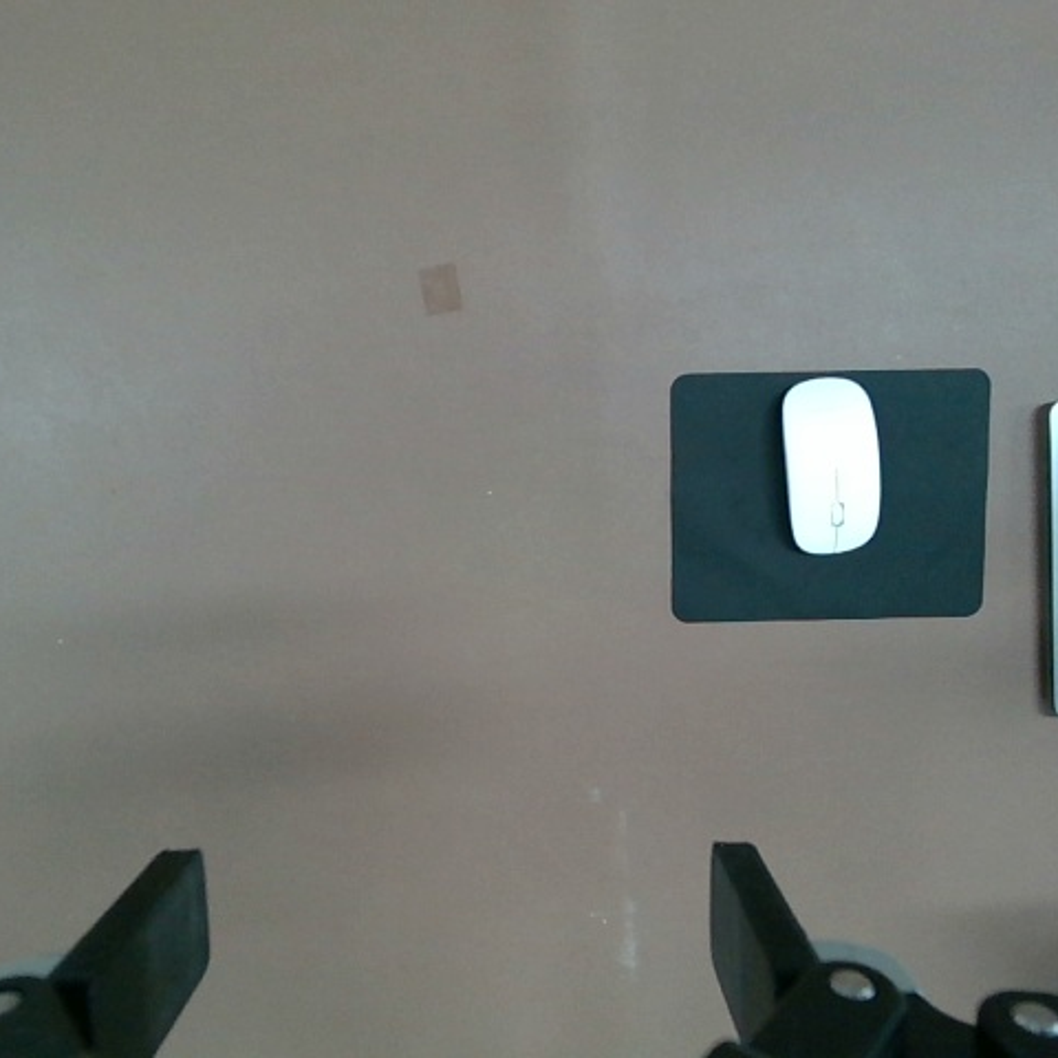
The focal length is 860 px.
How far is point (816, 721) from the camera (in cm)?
57.4
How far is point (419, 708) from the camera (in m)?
0.575
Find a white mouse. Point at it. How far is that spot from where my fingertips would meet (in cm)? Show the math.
Where the fingertips would meet: pixel (462, 861), depth ≈ 16.4 cm
White mouse: pixel (829, 424), depth ≈ 53.9 cm
Ahead = object depth − fingertip depth = 53.9 − 16.4 = 37.5 cm
Right of the fingertips ≈ 20.9 cm
Down from the fingertips ≈ -13.4 cm
Distance = √(ahead² + right² + down²) = √(37.5² + 20.9² + (-13.4)²) = 45.0 cm
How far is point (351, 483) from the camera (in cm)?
55.6
